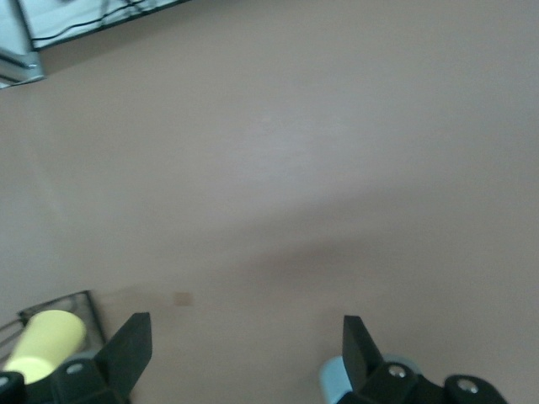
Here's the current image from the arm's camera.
<question>gripper cam: up or down to line up with the yellow cup at (46, 341)?</question>
<answer>Go down to aim at the yellow cup at (46, 341).</answer>
<question>Is the yellow cup at (46, 341) on the gripper's right or left side?</question>
<answer>Left for the yellow cup at (46, 341).</answer>
<question>What's the forward offset of the yellow cup at (46, 341) from the fingertips along the tool axis? No need to be exact.</question>
<answer>266 millimeters ahead.</answer>
